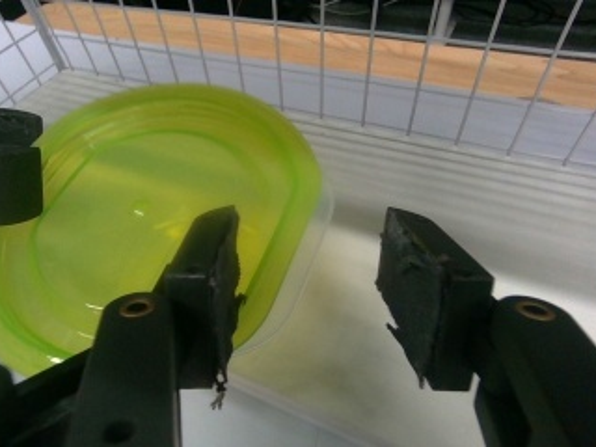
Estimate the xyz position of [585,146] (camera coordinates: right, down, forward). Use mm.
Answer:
(146, -39, 216)

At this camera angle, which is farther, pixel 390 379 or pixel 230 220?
pixel 390 379

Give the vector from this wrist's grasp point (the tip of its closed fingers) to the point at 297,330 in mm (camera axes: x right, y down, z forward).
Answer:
(-1, 33, 45)

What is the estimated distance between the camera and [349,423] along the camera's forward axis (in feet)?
0.450

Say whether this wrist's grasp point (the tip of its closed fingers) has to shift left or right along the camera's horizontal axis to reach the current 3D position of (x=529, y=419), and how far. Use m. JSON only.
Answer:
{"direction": "right", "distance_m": 0.032}

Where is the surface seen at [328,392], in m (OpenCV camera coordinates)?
(0.011, 0.059, 0.143)

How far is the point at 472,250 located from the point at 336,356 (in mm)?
75

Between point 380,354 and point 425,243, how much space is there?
2.96 inches

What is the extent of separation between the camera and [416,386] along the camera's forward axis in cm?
14.3

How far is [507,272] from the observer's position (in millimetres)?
169

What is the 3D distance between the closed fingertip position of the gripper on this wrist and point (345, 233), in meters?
0.076

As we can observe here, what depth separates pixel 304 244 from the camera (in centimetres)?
18.2

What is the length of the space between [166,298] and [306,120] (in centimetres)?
18.7

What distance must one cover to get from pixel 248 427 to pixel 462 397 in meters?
0.076

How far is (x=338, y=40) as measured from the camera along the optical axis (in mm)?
354

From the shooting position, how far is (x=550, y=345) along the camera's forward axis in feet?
0.218

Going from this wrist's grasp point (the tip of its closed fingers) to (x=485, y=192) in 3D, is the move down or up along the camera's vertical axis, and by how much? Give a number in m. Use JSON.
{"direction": "up", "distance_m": 0.023}

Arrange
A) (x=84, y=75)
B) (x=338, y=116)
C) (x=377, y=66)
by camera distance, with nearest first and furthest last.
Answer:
(x=338, y=116) → (x=84, y=75) → (x=377, y=66)

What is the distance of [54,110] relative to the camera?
0.261m

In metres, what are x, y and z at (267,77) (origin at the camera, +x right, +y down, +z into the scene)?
(-0.021, -0.098, 0.270)

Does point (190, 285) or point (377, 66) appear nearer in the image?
point (190, 285)

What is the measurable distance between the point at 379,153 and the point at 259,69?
114mm

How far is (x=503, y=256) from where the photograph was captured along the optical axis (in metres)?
0.175

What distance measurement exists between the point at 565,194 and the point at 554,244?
0.032 m

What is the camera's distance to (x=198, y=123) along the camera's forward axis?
15.1cm

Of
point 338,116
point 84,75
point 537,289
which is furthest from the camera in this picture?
point 84,75

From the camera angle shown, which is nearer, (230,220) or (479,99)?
(230,220)
